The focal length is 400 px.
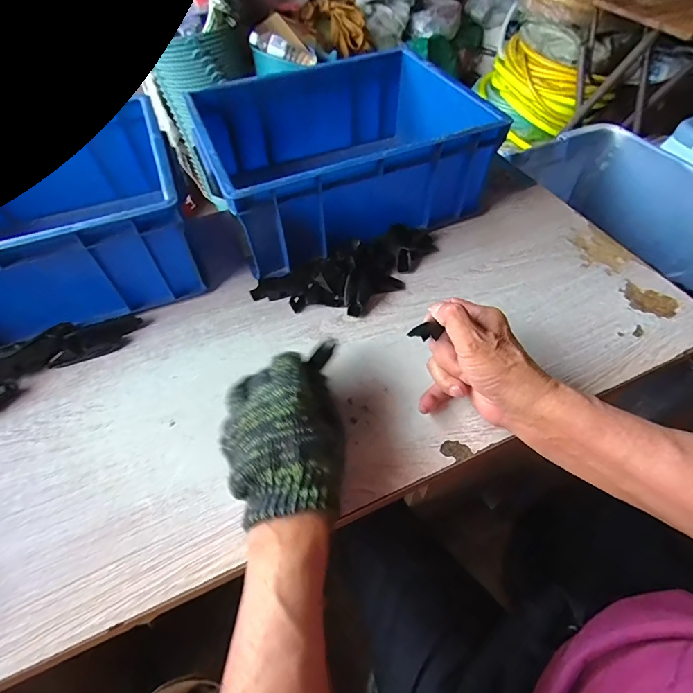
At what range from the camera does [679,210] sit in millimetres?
745

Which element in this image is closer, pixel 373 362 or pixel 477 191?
pixel 373 362

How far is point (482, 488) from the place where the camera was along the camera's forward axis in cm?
101.6

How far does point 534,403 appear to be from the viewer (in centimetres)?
31.0

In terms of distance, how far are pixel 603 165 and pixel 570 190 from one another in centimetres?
7.1

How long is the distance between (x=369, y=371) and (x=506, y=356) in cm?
14.2

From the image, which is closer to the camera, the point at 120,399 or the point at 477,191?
the point at 120,399

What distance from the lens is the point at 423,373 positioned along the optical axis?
404mm

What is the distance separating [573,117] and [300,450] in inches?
75.15

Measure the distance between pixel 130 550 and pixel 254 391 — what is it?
0.530 ft

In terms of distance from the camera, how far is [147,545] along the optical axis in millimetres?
322

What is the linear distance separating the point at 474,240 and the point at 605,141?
0.509 meters

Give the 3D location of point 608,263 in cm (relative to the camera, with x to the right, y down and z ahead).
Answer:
(32.6, -10.3, 49.5)

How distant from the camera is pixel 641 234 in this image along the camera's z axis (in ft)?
2.689

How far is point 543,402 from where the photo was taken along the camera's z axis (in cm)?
30.8

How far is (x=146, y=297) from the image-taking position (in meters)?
0.458

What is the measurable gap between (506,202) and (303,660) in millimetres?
576

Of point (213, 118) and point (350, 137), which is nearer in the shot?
point (213, 118)

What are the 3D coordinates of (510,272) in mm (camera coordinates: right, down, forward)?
(202, -92, 490)

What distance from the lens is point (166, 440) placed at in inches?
14.71

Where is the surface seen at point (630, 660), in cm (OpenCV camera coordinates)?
(19.5, 21.6, 27.4)

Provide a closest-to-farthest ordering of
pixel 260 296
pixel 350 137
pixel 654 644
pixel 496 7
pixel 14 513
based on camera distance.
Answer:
1. pixel 654 644
2. pixel 14 513
3. pixel 260 296
4. pixel 350 137
5. pixel 496 7

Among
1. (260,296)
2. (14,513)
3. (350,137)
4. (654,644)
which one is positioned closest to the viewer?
(654,644)
